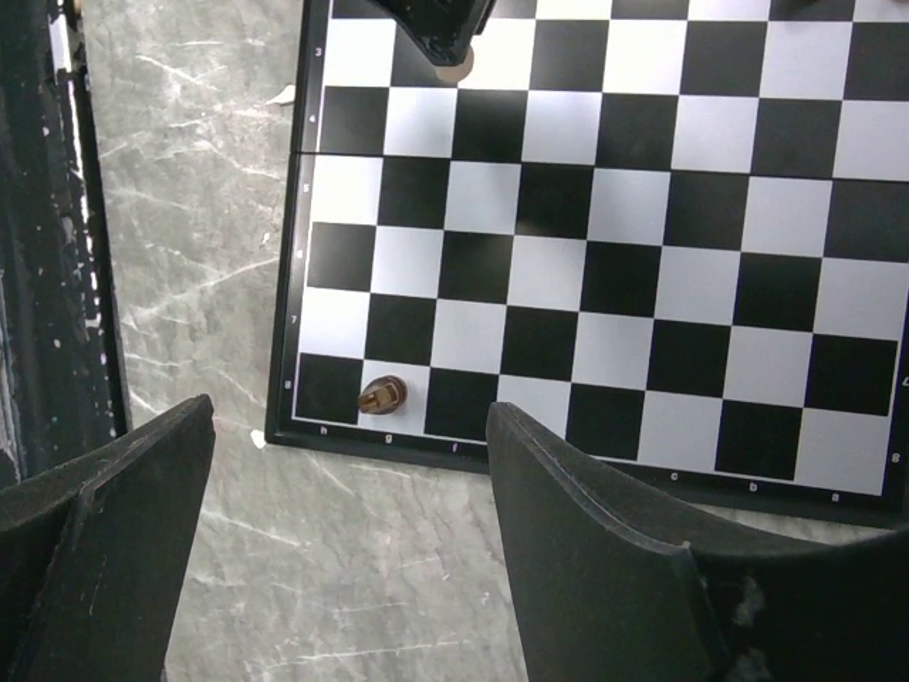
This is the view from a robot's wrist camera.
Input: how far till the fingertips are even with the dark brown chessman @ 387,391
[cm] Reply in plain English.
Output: I'd say 6.6 cm.
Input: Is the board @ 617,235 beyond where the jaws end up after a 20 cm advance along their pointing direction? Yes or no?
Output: No.
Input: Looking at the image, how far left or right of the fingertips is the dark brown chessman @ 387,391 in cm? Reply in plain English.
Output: Just about 1.2 cm to the right.
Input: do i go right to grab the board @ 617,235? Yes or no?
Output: Yes.
